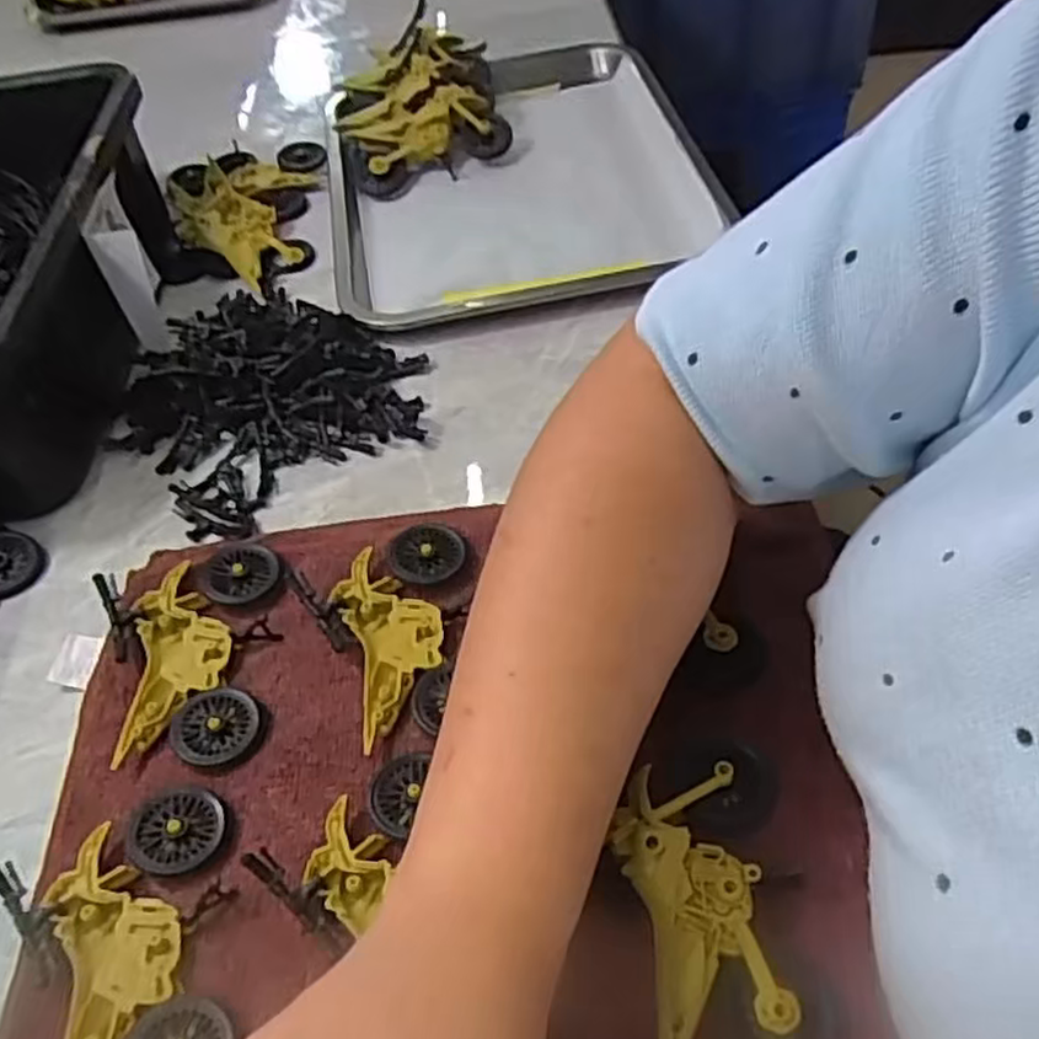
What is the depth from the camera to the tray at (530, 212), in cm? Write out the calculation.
Opposite edges: (335, 283), (731, 207)
True size parallel to the image plane ≈ 29.9 cm
Apparent size = √((731 − 335)² + (283 − 207)²) = 403 px
Focal length ≈ 870 px
Depth = focal length × true size ÷ apparent size = 870 × 29.9 ÷ 403 = 64.5 cm
